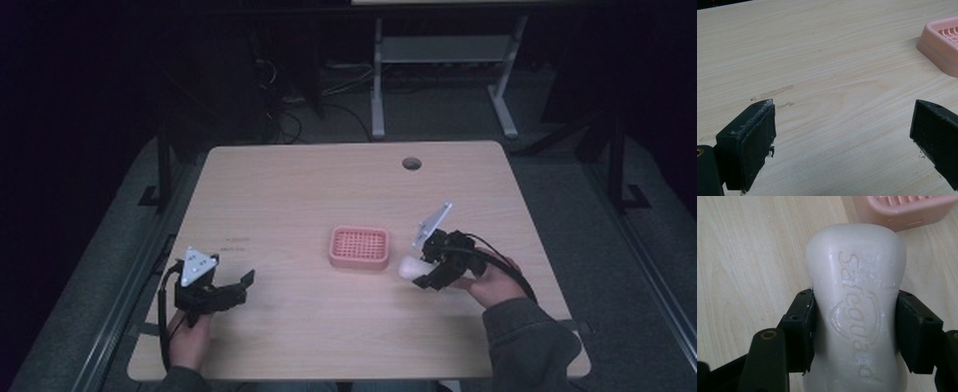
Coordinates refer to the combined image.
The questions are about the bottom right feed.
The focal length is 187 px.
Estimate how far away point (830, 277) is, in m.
0.07
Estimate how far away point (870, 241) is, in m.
0.07
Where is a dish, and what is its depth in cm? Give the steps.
Pixel: (905, 205)
Edge pixels: (856, 208), (951, 208)
Size in pixels = 951 - 856 = 95 px
Physical size: about 8.0 cm
Depth = focal length * physical size / size in pixels = 187 * 8.0 / 95 = 15.7 cm
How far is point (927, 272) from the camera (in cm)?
17.1
